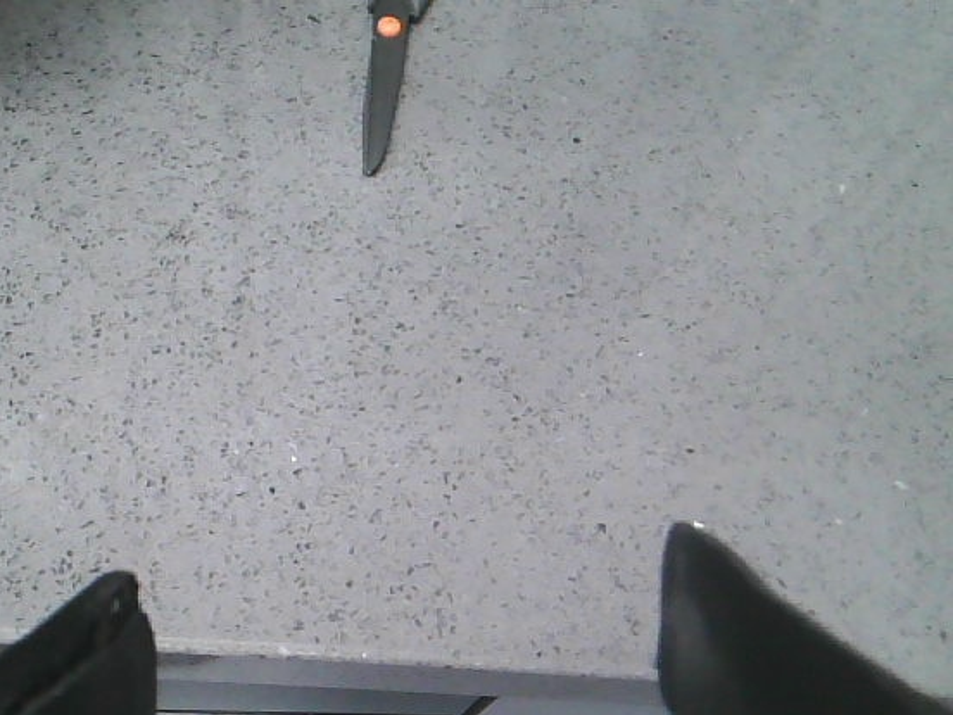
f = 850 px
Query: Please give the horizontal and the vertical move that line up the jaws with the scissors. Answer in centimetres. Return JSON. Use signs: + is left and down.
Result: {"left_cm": 0.7, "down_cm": -7.7}
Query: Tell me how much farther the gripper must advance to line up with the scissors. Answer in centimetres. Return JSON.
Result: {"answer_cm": 29.3}
